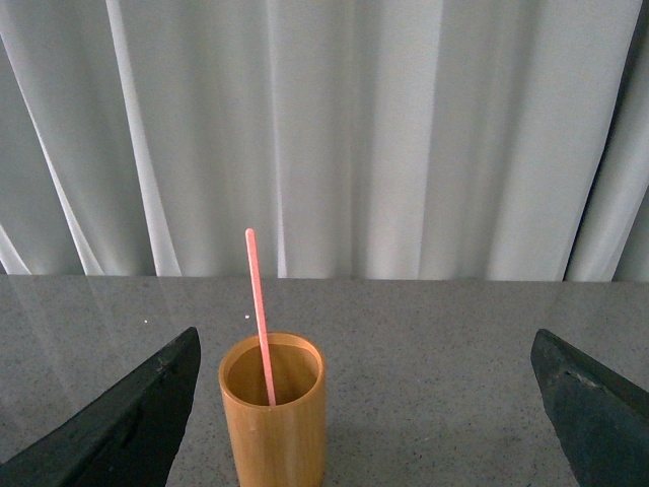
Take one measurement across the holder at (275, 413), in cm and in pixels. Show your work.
Real size ≈ 7.5 cm
Edge pixels: (224, 409), (325, 409)
Size in pixels = 325 - 224 = 101 px
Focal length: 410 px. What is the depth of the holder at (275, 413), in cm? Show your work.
Depth = focal length × real size / size in pixels = 410 × 7.5 / 101 = 30.4 cm
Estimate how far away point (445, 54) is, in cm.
47.3
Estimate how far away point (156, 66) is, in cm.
48.9
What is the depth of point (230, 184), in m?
0.603
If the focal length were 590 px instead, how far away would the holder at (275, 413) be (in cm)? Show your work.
Depth = focal length × real size / size in pixels = 590 × 7.5 / 101 = 43.8 cm
